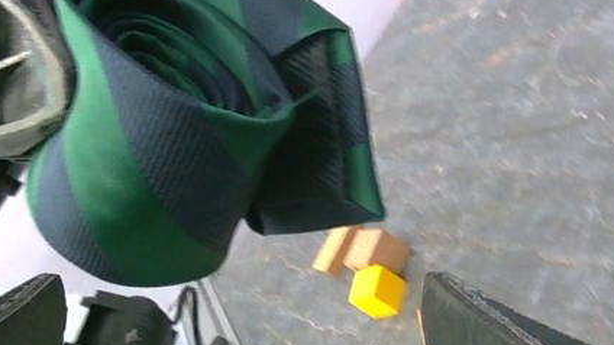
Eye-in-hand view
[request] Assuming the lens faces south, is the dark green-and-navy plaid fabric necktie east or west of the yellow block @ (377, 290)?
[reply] East.
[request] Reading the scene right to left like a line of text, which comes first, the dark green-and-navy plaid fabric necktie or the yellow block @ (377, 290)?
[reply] The yellow block.
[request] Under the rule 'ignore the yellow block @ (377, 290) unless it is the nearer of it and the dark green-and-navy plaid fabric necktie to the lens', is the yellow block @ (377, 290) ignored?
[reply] Yes.
